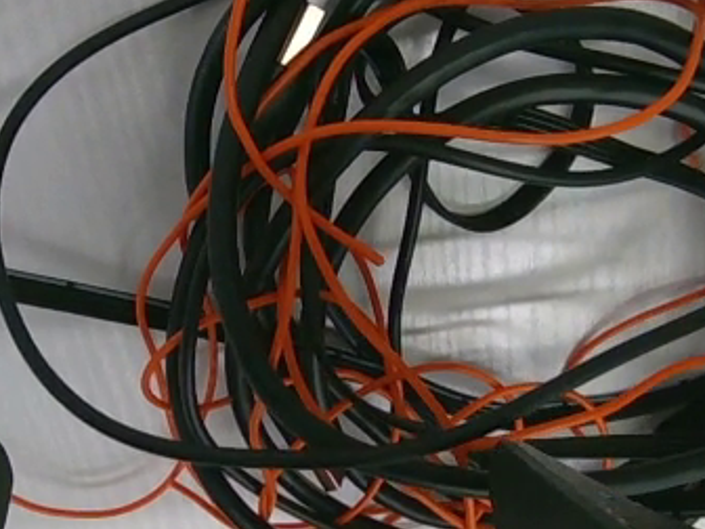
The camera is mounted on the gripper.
Prompt: Depth reading at the point at 183,240?
Response: 175 millimeters.

Prompt: Find the depth of the point at 433,80.
Response: 152 millimeters.

Prompt: In this picture, how far from the camera is the point at 513,305?
Response: 205 millimeters.

Prompt: distance camera the point at 160,127
Response: 180 millimeters.

Prompt: Estimate the camera's range to the point at 82,448.
Response: 200 millimeters.

Prompt: The point at 131,108 — depth?
Response: 178 millimeters.

